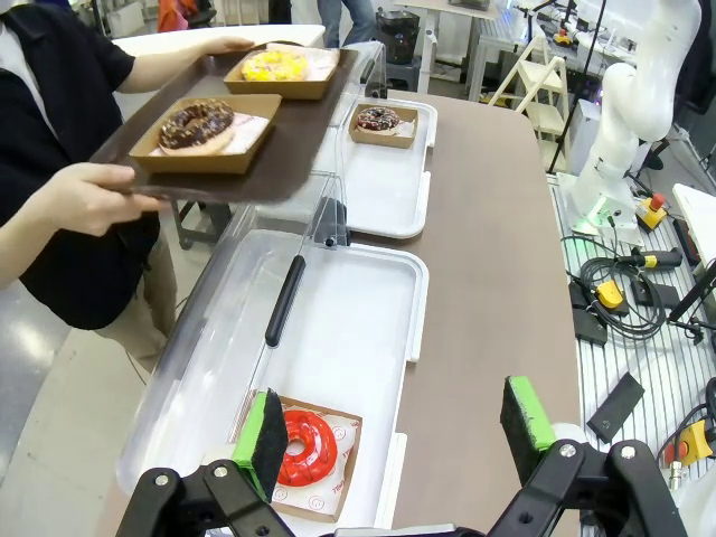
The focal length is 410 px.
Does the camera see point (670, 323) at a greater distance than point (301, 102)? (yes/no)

yes

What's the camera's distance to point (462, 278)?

~62.8cm

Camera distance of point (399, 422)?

~48.3cm

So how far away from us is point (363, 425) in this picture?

~47.5cm

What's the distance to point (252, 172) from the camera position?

~40.9cm

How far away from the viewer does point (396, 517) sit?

~41.0cm

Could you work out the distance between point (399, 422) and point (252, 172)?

~34.3cm

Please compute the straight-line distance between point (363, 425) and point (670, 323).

~66.6cm

